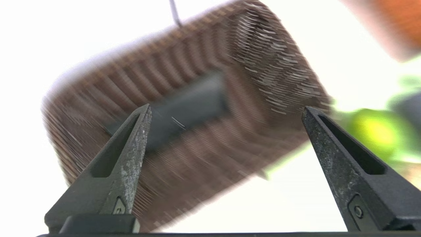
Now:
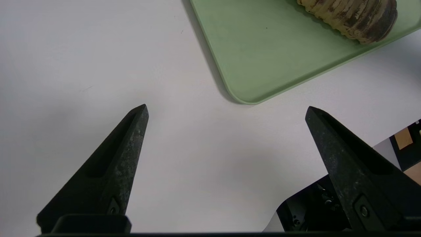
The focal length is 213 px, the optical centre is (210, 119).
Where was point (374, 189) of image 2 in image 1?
on the gripper
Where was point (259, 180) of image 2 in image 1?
out of view
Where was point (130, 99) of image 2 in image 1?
out of view
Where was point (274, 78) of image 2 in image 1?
out of view
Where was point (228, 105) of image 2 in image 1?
out of view
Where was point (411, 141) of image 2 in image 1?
out of view
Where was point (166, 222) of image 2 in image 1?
out of view
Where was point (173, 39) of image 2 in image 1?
out of view
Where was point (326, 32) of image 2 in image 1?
out of view
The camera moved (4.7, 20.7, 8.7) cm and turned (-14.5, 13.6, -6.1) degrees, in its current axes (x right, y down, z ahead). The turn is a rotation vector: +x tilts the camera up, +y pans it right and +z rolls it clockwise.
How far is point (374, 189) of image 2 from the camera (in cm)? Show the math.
In image 1: it moves with the camera, so can't triangulate
Estimated depth ≈ 7.2 cm
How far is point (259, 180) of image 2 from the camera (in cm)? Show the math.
In image 1: out of view, so can't triangulate
Estimated depth ≈ 28.5 cm
